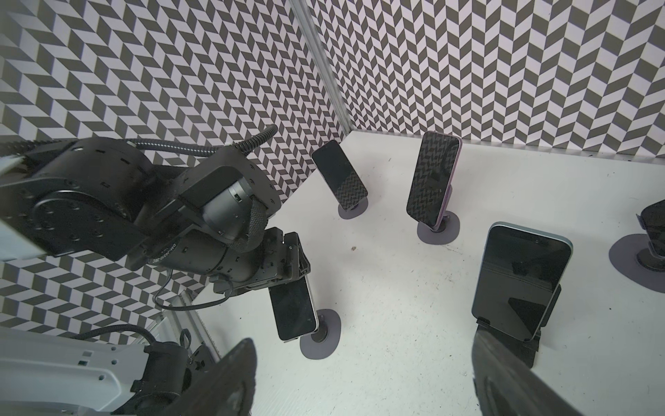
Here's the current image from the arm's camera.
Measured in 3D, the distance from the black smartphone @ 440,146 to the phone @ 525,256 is 8 inches.
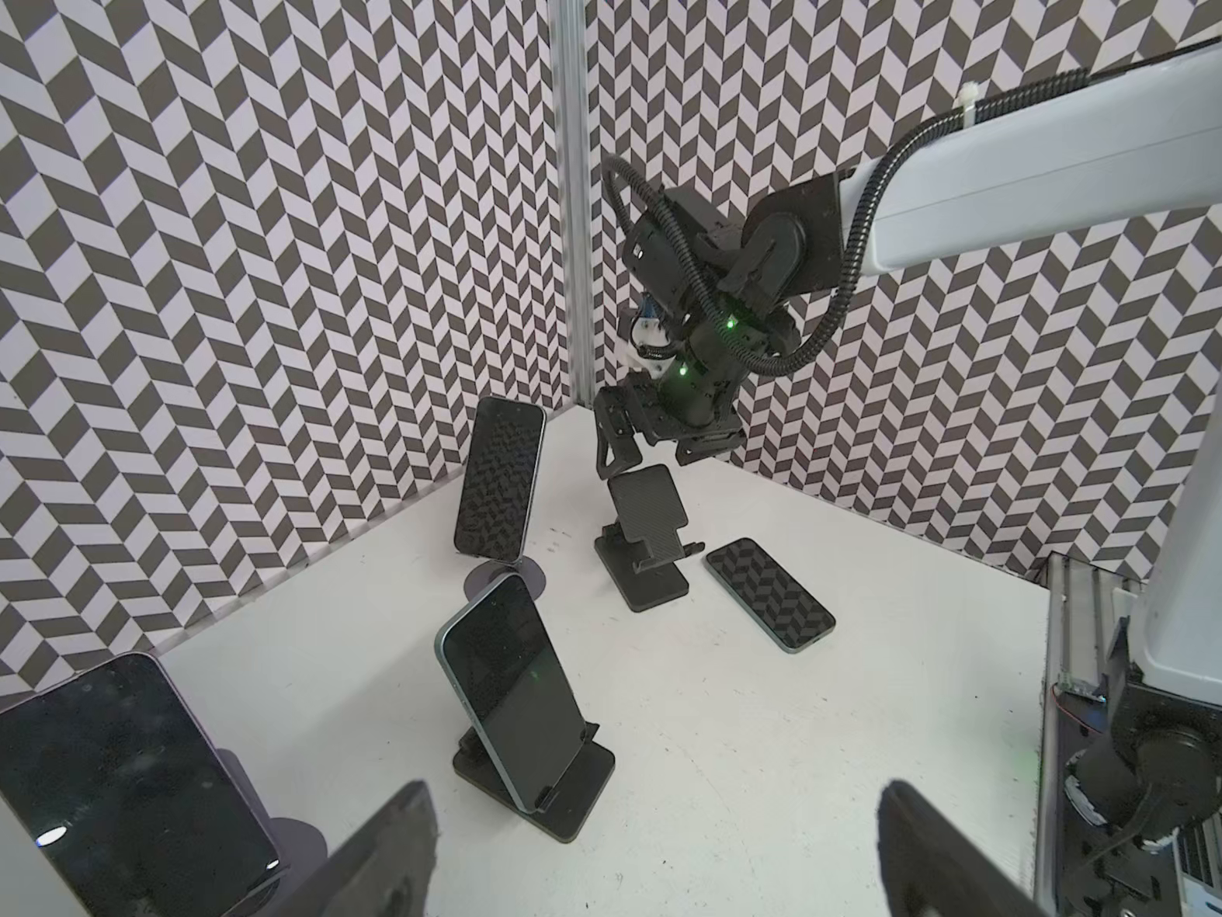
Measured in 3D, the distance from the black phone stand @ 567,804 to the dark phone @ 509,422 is 12 inches.
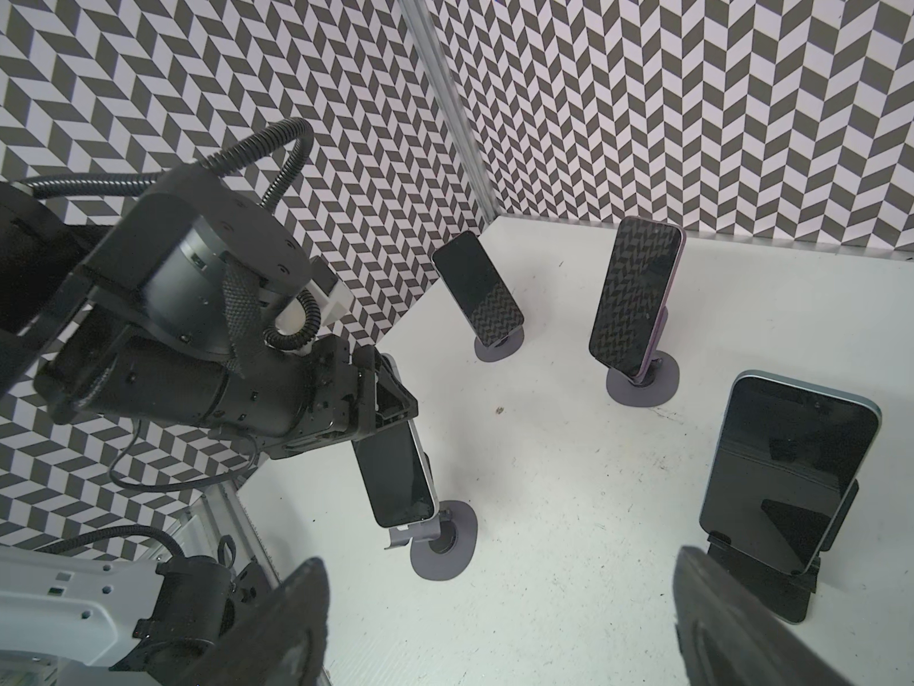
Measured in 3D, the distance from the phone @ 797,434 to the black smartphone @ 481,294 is 15 inches.
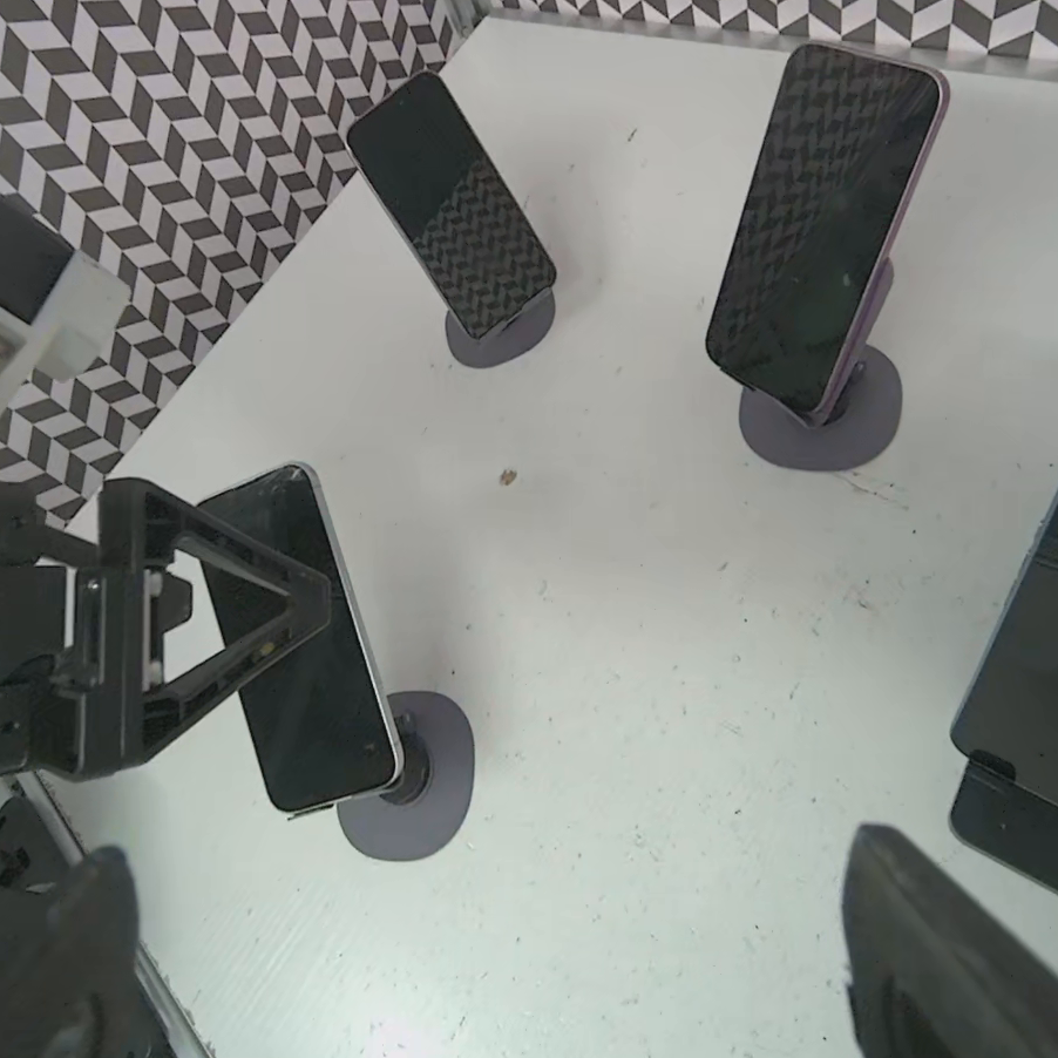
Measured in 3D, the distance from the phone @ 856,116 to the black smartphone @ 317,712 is 13 inches.
